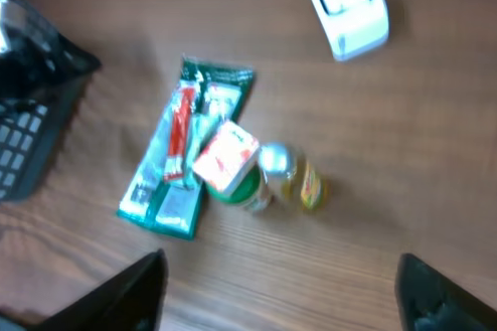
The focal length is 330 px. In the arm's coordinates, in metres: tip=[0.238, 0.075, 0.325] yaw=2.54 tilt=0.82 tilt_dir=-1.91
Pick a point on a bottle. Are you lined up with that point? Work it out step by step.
Bottle: at (297, 184)
Where the gripper would land if lowered straight down: (354, 270)
Gap right in the picture ≈ -0.047 m
Gap up in the picture ≈ 0.085 m
Picture right, in the arm's axes = (cos(yaw), sin(yaw)) = (cos(2.54), sin(2.54)) = (-0.824, 0.566)
Picture up, in the arm's axes = (-sin(yaw), cos(yaw)) = (-0.566, -0.824)
Move = gap right × picture right + gap up × picture up = -0.047 × (-0.824, 0.566) + 0.085 × (-0.566, -0.824) = (-0.009, -0.097) m
Target = tip + move = (0.238, 0.075) + (-0.009, -0.097) = (0.229, -0.022) m
Distance to move = √((-0.009)² + (-0.097)²) = 0.097 m
Lined up (within 0.02 m)? 0.097 ≥ 0.02, so no
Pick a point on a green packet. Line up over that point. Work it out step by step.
Green packet: at (160, 204)
Where the gripper would land if lowered straight down: (354, 270)
Gap right in the picture ≈ -0.285 m
Gap up in the picture ≈ 0.090 m
Picture right, in the arm's axes = (cos(yaw), sin(yaw)) = (cos(2.54), sin(2.54)) = (-0.824, 0.566)
Picture up, in the arm's axes = (-sin(yaw), cos(yaw)) = (-0.566, -0.824)
Move = gap right × picture right + gap up × picture up = -0.285 × (-0.824, 0.566) + 0.090 × (-0.566, -0.824) = (0.184, -0.235) m
Target = tip + move = (0.238, 0.075) + (0.184, -0.235) = (0.422, -0.160) m
Distance to move = √(0.184² + (-0.235)²) = 0.298 m
Lined up already (within 0.02 m)? 0.298 ≥ 0.02, so no
